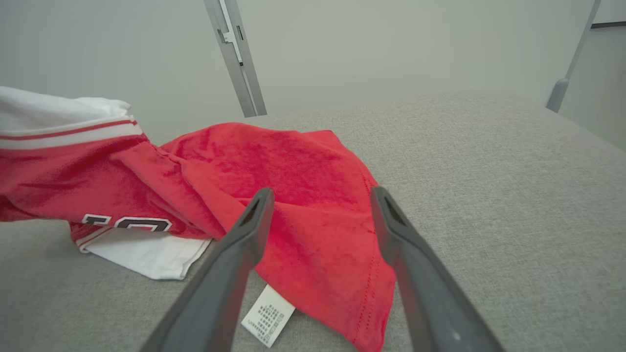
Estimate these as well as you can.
Query: From this photo, how wide is the white care label?
Result: 2.7 centimetres.
Query: Give an estimate of the distance between the white care label and the red hem.
Result: 8.0 centimetres.
